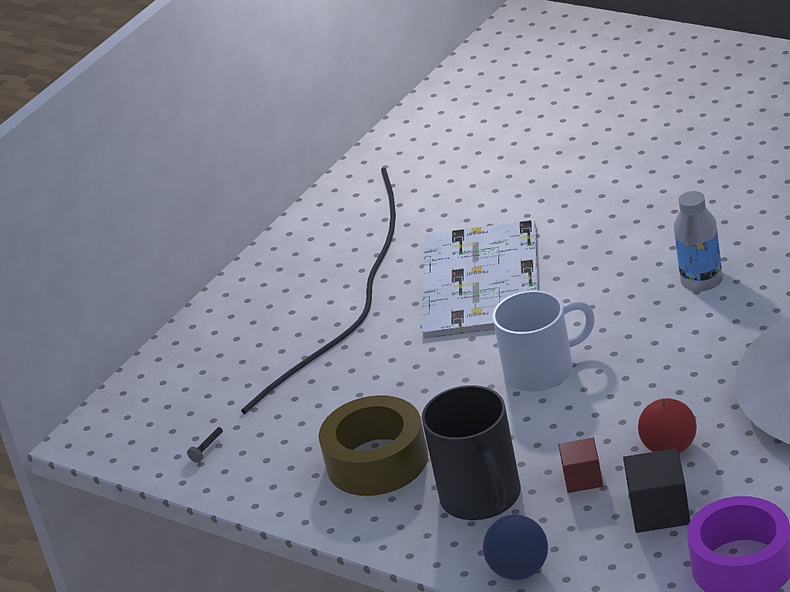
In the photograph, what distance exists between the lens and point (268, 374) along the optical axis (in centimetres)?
277.7

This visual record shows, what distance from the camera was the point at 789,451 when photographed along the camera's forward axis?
250.4 centimetres

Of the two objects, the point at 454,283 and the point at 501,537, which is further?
the point at 454,283

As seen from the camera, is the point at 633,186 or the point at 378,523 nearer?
the point at 378,523

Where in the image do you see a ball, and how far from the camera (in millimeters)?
[515, 547], 2376 millimeters

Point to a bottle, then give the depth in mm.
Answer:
[697, 243], 2718 mm

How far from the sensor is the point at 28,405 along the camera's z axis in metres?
2.72

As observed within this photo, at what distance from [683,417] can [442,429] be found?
25.7 centimetres

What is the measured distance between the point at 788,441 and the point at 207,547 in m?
0.90

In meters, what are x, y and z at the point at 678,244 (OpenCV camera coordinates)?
(0.329, -0.060, 2.734)

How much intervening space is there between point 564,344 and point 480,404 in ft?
0.58

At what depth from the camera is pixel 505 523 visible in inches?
94.13

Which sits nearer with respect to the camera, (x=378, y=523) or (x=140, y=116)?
(x=378, y=523)

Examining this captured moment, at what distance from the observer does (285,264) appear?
9.696 ft

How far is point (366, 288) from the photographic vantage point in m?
2.88

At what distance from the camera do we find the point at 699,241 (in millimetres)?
2716

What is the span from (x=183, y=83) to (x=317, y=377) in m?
0.39

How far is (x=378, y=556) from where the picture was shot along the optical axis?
8.151 feet

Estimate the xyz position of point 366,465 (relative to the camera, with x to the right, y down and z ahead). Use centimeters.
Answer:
(-3.0, 18.3, 254.1)
